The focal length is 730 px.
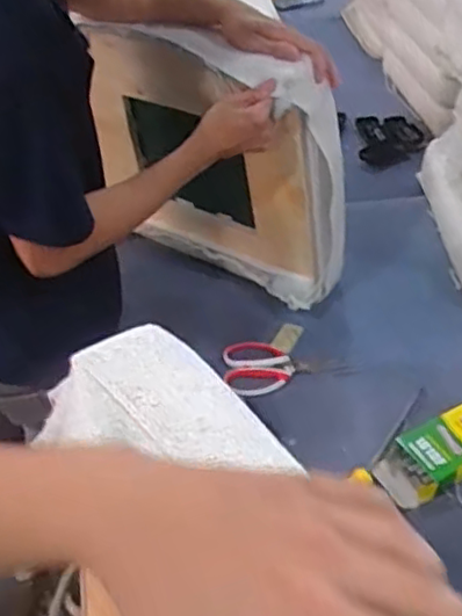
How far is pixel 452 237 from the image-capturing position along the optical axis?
52.63 inches

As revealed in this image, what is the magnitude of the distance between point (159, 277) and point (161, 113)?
309mm

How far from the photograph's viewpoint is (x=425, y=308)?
1176 millimetres

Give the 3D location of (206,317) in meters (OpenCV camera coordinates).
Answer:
(-0.043, 0.015, 1.260)

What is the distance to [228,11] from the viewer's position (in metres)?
1.014

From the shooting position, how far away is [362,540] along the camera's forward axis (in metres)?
0.358

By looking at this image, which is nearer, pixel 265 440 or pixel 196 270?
pixel 265 440

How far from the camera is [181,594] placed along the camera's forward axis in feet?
1.062

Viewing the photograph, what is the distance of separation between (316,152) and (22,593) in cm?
123.3

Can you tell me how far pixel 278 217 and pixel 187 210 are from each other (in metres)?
0.190

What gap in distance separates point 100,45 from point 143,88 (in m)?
0.090

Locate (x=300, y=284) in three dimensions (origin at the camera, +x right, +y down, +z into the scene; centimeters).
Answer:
(11.2, -3.8, 118.2)

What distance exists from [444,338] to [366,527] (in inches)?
30.97

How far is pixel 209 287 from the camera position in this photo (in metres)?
1.287

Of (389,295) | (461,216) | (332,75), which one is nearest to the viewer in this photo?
(332,75)

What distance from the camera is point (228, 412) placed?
455mm

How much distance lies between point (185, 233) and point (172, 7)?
37.9cm

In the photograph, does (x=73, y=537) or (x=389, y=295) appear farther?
(x=389, y=295)

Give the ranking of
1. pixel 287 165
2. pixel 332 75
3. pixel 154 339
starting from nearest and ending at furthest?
pixel 154 339, pixel 332 75, pixel 287 165

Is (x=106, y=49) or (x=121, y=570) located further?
(x=106, y=49)

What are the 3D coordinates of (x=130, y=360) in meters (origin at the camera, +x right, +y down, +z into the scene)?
(-0.066, 0.034, 0.482)

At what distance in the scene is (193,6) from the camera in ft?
3.584

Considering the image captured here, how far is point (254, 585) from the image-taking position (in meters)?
0.323
